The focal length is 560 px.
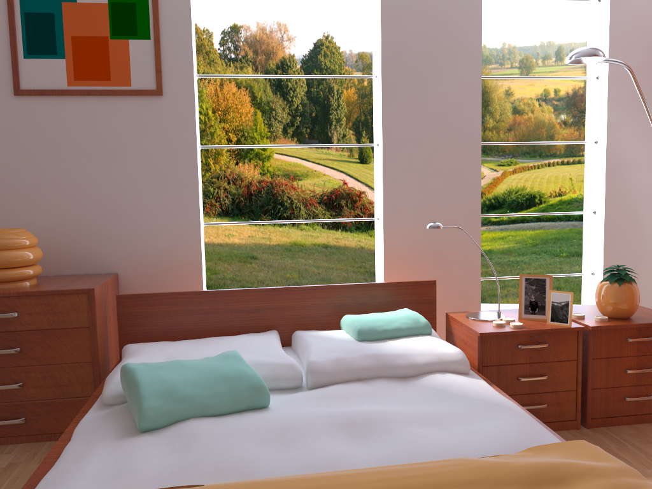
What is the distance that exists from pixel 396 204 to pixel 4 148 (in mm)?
1831

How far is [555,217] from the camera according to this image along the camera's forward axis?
4764 millimetres

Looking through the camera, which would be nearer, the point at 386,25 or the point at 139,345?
the point at 139,345

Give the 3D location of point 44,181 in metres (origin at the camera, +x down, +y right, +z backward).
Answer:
(-0.29, -1.28, -2.58)

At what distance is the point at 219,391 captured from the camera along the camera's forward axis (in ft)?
5.68

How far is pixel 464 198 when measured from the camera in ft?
9.39

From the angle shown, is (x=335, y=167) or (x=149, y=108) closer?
(x=149, y=108)

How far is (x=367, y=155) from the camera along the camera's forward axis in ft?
15.9

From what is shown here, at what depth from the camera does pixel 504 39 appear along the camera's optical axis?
15.4 ft

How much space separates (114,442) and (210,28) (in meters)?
3.81

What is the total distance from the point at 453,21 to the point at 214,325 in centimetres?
185

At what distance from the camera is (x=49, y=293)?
2232 mm

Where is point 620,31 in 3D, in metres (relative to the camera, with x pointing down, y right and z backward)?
(-1.09, 1.51, -2.89)

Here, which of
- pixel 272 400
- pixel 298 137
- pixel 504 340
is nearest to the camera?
pixel 272 400

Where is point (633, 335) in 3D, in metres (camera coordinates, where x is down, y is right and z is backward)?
(0.37, 1.25, -2.29)

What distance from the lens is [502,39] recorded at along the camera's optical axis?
4696 mm

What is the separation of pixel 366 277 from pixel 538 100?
2075mm

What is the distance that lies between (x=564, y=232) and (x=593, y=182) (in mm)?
1807

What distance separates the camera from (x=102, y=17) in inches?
100

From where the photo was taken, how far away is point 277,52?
4.70 metres

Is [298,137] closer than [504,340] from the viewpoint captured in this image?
No

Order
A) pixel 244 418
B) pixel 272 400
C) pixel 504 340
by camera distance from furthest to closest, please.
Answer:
pixel 504 340
pixel 272 400
pixel 244 418

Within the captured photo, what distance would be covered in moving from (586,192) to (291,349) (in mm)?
1879
